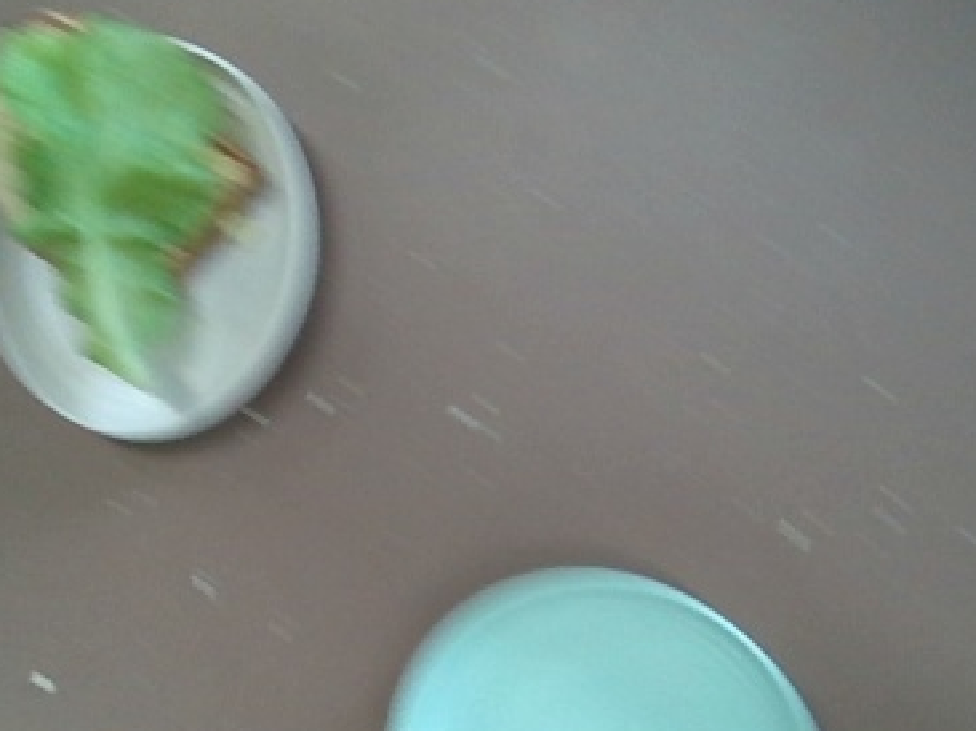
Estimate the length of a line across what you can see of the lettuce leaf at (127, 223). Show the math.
True size ≈ 16.6 cm
Endpoints: (92, 20), (151, 356)
Apparent size = √((151 − 92)² + (356 − 20)²) = 341 px
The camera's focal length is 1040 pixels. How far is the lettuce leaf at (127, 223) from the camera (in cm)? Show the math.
Depth = focal length × true size / apparent size = 1040 × 16.6 / 341 = 50.6 cm
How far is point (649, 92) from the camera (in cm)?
45.8
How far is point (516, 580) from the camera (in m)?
0.492
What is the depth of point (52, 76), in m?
0.507
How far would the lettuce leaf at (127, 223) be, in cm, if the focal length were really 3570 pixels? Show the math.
Depth = focal length × true size / apparent size = 3570 × 16.6 / 341 = 173.8 cm
